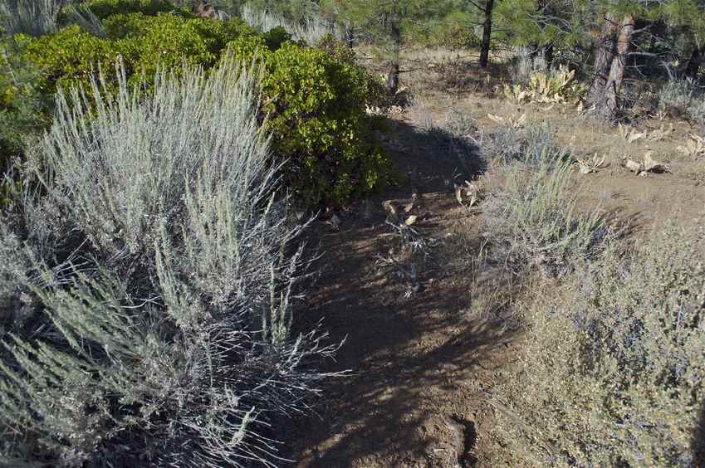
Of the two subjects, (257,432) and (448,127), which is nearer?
(257,432)

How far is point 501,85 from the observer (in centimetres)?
966

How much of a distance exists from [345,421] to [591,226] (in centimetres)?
264

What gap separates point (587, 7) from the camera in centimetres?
780

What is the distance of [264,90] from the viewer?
4.08 meters

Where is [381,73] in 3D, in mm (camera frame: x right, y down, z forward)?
(540, -2984, 9352)

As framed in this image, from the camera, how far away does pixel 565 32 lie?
26.1 ft

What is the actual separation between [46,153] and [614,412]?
3.33 meters

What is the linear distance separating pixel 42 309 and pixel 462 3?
367 inches

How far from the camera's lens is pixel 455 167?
555 centimetres

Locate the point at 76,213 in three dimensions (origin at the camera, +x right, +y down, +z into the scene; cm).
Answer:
(-148, -11, 271)

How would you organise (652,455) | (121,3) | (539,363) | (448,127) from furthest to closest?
(121,3) > (448,127) > (539,363) > (652,455)

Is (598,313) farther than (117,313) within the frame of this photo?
Yes

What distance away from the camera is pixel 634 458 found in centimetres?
188

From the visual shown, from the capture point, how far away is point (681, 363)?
223 centimetres

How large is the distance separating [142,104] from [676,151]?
6.23m

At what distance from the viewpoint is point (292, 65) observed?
421 centimetres

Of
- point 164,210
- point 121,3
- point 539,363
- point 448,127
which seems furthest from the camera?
point 121,3

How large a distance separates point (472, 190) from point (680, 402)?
2956mm

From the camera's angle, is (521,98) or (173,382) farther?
(521,98)

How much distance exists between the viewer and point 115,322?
6.57 feet

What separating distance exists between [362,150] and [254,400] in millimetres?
2474

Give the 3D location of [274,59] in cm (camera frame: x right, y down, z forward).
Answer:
(-67, -151, 435)
